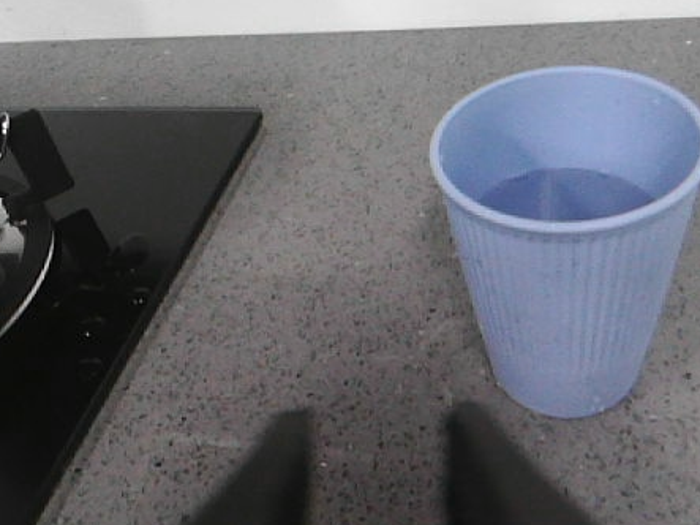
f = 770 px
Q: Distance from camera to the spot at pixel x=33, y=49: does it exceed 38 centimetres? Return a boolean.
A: True
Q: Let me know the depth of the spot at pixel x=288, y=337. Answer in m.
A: 0.343
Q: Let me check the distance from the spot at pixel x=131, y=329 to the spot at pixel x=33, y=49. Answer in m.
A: 0.344
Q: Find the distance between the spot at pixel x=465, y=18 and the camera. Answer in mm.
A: 509
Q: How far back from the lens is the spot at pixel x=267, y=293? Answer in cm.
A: 36.7
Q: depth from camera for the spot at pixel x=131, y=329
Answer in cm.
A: 35.7
